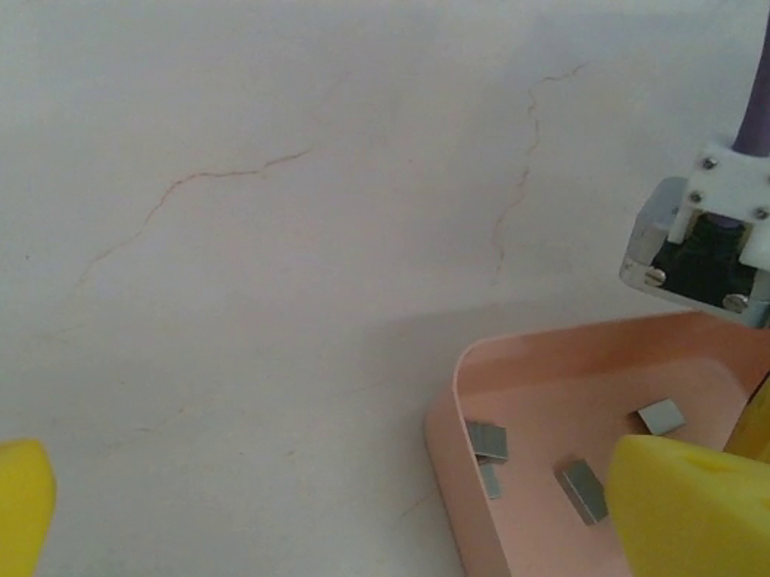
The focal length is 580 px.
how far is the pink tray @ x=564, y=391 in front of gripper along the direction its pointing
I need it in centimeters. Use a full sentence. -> The remaining forward travel before the fingers are even with the pink tray @ x=564, y=391 is 12.6 centimeters.
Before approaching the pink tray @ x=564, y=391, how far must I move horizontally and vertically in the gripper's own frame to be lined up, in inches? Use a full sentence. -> The sideways and vertical offset from the gripper's axis to the pink tray @ x=564, y=391 is 4.0 inches right and 3.4 inches down.
